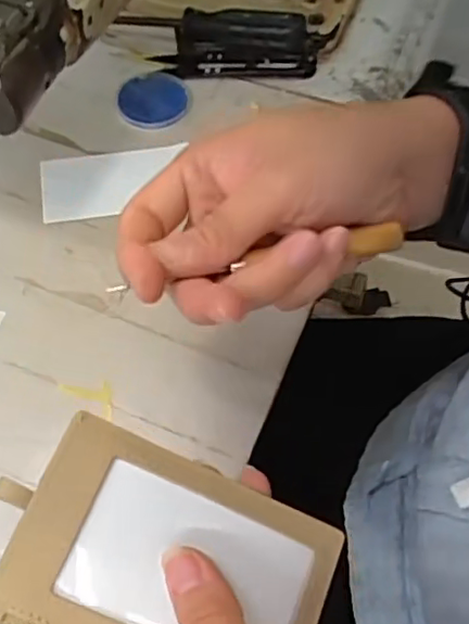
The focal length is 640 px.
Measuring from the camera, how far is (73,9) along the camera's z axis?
0.297m

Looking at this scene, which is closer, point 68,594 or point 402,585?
point 68,594

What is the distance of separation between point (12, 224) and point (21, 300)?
5.4 cm

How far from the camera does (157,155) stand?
428mm

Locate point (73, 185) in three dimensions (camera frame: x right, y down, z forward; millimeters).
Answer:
(-103, -80, 413)

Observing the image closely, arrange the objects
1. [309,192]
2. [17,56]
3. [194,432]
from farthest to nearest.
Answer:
[194,432] → [17,56] → [309,192]

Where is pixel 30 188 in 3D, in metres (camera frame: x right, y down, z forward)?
(-0.129, -0.078, 0.410)

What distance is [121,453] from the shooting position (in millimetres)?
222

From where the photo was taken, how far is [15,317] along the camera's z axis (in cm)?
37.1

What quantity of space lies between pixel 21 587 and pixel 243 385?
0.182m

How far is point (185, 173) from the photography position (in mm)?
262

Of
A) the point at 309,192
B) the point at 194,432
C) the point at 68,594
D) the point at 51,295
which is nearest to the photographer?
the point at 68,594

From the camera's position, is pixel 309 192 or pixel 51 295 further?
pixel 51 295

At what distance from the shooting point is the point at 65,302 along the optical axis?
37.7cm

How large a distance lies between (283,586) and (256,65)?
1.204ft

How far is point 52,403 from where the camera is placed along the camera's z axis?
1.128ft

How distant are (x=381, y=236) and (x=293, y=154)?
0.054 meters

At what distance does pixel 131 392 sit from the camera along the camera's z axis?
34.9 centimetres

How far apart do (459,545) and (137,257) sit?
0.208m

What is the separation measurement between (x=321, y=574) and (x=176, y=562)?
56mm

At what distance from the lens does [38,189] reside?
409mm

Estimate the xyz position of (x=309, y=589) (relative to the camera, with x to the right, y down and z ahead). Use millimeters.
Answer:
(27, 100, 224)

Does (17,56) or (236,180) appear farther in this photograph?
(17,56)
